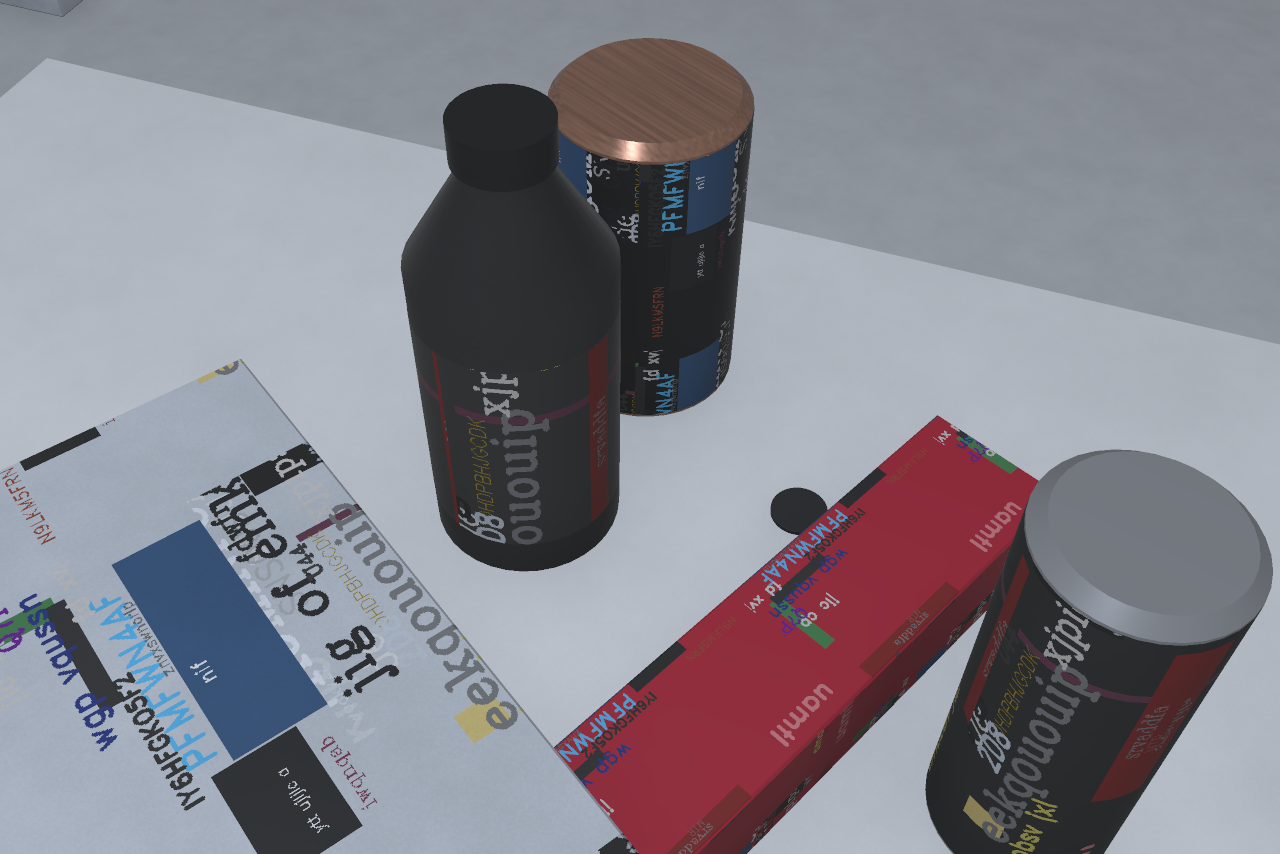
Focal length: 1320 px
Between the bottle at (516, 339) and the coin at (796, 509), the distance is 14.1cm.
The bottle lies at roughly 36.1cm from the camera.
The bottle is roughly 6.0cm across.
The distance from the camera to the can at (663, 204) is 41.1cm.
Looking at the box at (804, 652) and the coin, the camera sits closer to the box.
